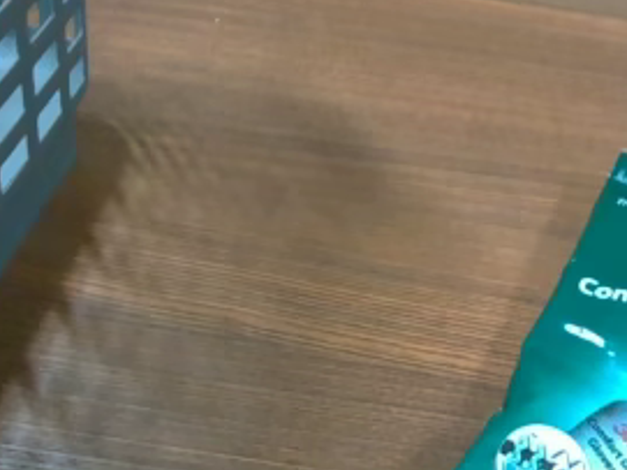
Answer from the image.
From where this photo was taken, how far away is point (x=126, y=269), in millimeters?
Around 338mm
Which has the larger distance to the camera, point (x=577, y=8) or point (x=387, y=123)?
Point (x=577, y=8)
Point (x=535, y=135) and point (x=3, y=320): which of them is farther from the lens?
Point (x=535, y=135)
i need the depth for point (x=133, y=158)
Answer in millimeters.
Around 400mm
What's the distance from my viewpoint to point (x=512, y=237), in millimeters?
Around 365mm
